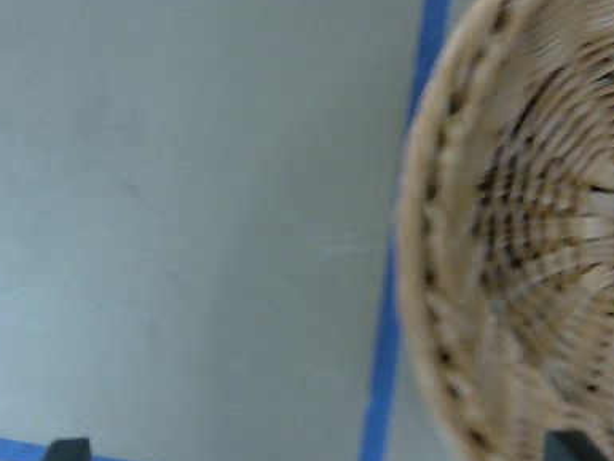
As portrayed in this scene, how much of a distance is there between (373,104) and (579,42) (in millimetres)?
76

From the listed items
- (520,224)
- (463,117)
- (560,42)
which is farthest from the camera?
(520,224)

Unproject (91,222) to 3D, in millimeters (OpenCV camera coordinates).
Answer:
(-85, -3, 290)

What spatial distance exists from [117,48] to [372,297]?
14.0cm

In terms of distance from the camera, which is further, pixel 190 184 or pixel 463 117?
pixel 190 184

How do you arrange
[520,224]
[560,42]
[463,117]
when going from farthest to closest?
[520,224], [560,42], [463,117]

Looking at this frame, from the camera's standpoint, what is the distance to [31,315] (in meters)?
0.293

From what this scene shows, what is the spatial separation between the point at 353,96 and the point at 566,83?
7.8 centimetres

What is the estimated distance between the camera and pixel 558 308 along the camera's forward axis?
0.284 metres

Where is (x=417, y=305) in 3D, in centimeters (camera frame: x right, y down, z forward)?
(3.2, 2.2, 22.3)

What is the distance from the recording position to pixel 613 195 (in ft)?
0.916

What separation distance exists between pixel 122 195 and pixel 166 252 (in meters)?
0.029

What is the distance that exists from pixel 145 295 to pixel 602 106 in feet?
0.611

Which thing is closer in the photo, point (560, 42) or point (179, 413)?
point (560, 42)

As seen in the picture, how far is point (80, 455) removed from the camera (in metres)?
0.139

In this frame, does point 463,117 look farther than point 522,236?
No

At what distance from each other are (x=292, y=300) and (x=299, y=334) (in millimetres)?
13

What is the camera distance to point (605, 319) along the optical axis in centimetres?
28.5

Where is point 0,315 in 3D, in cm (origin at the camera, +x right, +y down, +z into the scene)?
(-12.3, 3.4, 29.3)

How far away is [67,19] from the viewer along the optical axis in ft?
0.925

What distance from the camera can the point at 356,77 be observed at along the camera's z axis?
285mm

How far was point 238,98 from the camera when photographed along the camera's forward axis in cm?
28.6

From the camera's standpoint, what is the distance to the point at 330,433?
0.980 feet
